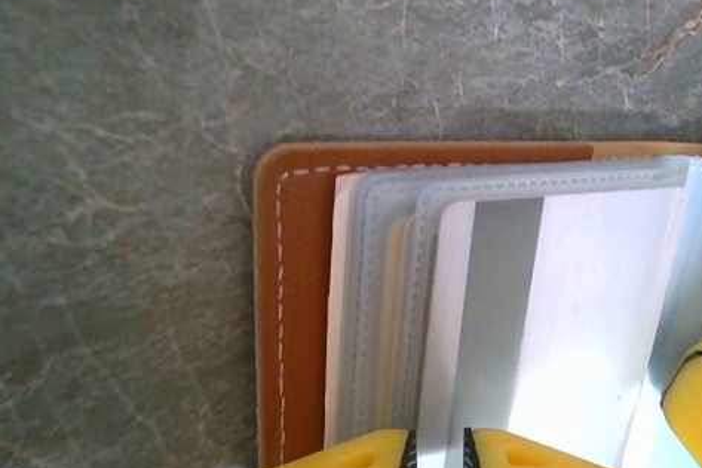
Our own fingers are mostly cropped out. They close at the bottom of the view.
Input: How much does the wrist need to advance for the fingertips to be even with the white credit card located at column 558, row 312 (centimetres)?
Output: 1.7
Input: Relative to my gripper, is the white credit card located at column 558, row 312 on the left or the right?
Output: right
